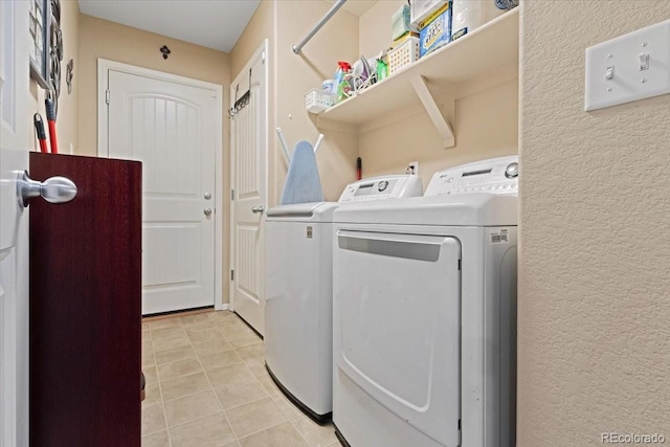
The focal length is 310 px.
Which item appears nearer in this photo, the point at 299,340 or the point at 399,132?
the point at 299,340

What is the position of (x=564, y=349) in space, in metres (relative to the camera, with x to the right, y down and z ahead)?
(0.46, 0.25, 0.63)

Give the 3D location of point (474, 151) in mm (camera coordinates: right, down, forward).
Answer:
(720, -372, 1616)

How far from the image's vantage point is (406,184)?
1.62m

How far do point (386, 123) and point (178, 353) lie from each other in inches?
81.8

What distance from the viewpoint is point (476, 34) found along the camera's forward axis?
4.01 ft

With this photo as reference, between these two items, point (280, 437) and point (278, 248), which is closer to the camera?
point (280, 437)

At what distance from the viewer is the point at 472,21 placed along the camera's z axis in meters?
1.27

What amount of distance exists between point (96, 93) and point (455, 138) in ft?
9.16

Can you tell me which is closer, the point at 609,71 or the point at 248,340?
the point at 609,71

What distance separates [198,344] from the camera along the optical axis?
2.20 meters

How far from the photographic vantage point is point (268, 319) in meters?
1.73

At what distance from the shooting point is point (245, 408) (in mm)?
1472

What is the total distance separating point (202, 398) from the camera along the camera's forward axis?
5.09 feet

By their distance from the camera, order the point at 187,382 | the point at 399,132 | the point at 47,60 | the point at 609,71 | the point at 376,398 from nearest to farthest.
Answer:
the point at 609,71 < the point at 376,398 < the point at 47,60 < the point at 187,382 < the point at 399,132

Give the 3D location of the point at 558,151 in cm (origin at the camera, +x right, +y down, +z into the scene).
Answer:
(45, -15, 63)

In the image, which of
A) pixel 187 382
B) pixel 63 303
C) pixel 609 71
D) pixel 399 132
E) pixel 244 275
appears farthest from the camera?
pixel 244 275

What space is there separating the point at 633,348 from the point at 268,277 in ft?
4.86

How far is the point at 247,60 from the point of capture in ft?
8.55

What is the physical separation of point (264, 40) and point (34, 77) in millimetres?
1471

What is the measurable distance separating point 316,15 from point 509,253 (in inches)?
86.1

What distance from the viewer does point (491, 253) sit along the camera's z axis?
2.49ft

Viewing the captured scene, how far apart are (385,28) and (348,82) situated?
520 mm
